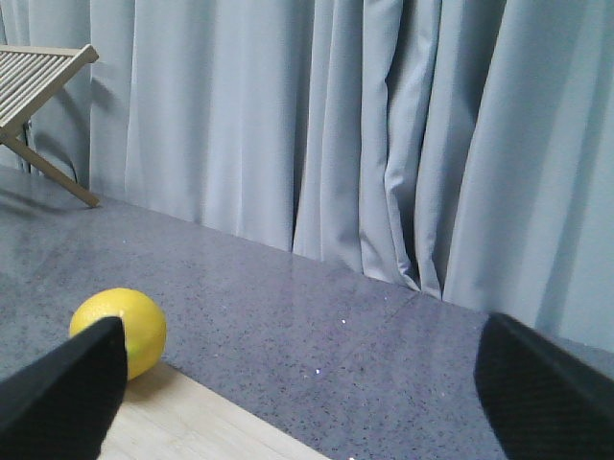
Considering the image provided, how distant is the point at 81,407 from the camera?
9.3cm

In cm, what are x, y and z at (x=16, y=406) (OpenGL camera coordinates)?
(-4.6, -3.0, -7.5)

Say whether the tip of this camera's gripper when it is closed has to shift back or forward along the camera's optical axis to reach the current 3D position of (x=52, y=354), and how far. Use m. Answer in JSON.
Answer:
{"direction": "back", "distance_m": 0.024}

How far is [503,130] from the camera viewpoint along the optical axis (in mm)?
507

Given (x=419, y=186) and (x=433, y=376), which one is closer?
(x=433, y=376)

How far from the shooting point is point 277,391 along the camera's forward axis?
1.253 feet

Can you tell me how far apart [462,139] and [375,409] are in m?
0.32

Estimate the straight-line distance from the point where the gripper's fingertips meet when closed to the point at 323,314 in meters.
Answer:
0.41

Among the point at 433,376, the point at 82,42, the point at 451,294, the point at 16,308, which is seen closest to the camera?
the point at 433,376

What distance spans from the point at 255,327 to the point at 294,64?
1.230 ft

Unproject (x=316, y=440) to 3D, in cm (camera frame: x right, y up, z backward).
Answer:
(0.4, -15.5, -33.3)

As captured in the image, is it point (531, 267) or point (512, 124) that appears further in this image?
point (531, 267)

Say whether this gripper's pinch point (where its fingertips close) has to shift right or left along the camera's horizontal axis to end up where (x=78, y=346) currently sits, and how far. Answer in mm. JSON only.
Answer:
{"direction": "left", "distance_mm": 47}

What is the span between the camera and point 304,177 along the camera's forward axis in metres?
0.67

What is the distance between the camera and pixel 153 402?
33.0 centimetres

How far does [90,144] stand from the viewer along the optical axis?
2.959ft

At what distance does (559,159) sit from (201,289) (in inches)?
16.77

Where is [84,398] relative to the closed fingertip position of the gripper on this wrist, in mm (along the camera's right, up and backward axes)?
(-45, -4, 23)

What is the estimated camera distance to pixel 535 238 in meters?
0.54

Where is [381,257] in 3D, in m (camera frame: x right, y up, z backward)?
(0.094, -0.050, -0.620)

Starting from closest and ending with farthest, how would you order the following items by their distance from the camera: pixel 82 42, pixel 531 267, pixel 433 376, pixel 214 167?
pixel 433 376 < pixel 531 267 < pixel 214 167 < pixel 82 42

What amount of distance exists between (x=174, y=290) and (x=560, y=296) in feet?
1.45

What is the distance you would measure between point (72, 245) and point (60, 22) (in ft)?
1.58

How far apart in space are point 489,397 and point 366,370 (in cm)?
32.4

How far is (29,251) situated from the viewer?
628 mm

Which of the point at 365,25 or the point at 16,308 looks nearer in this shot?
the point at 16,308

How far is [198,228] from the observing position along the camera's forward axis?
77.4cm
